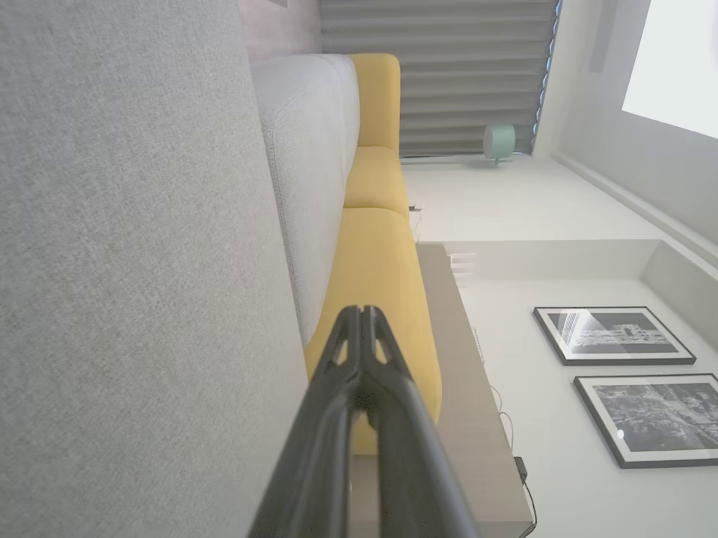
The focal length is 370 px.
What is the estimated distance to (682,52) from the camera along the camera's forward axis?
6.435ft

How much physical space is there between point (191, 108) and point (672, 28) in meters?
2.945

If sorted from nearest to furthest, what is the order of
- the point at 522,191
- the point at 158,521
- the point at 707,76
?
the point at 158,521, the point at 707,76, the point at 522,191

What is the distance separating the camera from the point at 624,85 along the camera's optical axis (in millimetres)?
2439

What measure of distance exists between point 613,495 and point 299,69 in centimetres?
158.4

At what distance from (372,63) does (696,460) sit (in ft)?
8.050

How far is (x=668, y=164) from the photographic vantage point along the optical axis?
2.117 m

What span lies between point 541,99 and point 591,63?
16.53 inches

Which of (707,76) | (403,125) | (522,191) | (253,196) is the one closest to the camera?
(253,196)

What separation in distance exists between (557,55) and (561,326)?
7.646 feet

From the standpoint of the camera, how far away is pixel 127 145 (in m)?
0.190

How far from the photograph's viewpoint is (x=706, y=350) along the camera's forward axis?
1.605m

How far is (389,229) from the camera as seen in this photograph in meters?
1.457

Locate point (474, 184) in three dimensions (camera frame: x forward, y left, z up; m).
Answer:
(2.612, -0.831, 0.609)

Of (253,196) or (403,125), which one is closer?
(253,196)

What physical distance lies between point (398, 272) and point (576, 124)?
2.711 meters

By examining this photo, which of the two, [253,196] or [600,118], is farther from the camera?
[600,118]

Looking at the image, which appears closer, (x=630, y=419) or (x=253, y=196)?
(x=253, y=196)

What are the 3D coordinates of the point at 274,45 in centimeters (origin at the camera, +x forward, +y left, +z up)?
(157.3, 37.7, 99.4)

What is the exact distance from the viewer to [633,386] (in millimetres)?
1440

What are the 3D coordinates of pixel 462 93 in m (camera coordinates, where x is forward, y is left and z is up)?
(2.974, -0.860, 1.466)

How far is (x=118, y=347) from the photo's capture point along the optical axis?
18.9 cm

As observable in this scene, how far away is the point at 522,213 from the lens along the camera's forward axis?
221.1 centimetres
